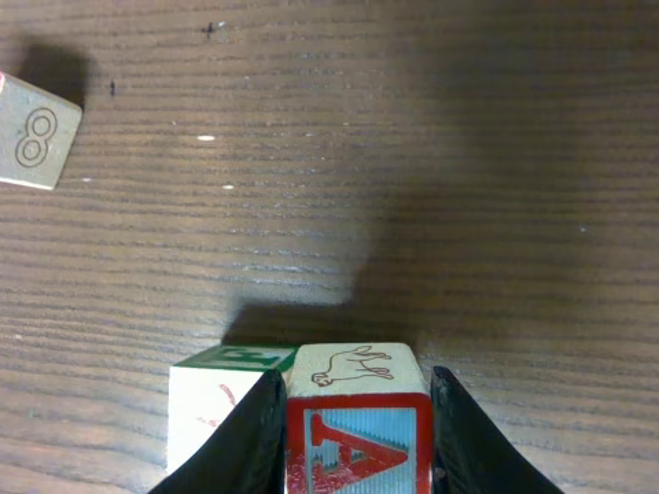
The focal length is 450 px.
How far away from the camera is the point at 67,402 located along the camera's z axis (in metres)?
0.15

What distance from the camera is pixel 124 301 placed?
0.486 ft

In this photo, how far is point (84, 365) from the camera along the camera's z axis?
150mm

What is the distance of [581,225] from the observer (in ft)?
0.40

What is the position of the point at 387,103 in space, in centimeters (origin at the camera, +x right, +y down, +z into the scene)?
(1.8, -4.3, 13.4)

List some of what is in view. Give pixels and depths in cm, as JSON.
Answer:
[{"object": "green-marked cube", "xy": [214, 402], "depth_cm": 10.6}]

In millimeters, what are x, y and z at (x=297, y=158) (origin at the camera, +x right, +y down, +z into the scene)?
(-10, -27, 139)

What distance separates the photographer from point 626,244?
0.12 metres

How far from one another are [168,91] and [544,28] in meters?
0.12

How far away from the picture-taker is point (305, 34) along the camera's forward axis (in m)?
0.14

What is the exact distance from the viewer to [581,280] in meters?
0.12

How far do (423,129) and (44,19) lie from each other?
13.6 centimetres

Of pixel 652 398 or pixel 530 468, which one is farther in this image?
pixel 652 398

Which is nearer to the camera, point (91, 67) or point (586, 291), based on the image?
point (586, 291)

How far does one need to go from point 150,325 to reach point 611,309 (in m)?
0.14

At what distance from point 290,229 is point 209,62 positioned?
6.1 centimetres

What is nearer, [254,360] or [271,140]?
[254,360]

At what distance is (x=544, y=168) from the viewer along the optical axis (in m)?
0.12
